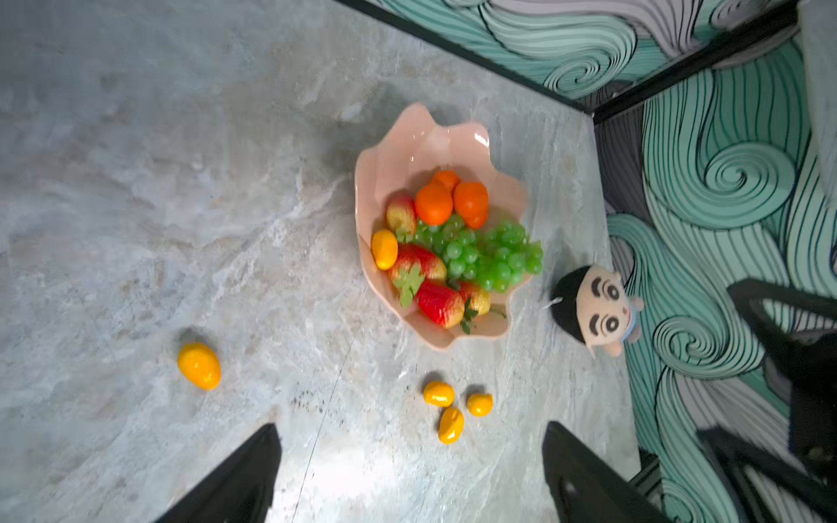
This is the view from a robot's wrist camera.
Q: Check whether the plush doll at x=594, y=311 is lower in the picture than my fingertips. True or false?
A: false
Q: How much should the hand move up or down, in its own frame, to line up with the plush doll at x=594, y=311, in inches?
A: down by 6.3 inches
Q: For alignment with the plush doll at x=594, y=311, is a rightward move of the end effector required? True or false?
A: true
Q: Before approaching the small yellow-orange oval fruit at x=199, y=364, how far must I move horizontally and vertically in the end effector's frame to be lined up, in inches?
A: left by 6.5 inches and down by 3.0 inches
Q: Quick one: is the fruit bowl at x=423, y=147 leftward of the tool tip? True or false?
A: false
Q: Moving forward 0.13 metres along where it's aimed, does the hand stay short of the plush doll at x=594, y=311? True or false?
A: true
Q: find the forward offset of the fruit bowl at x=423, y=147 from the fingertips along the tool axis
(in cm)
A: around 30.7 centimetres
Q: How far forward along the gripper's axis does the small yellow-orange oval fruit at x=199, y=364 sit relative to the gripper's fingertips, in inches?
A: around 4.3 inches
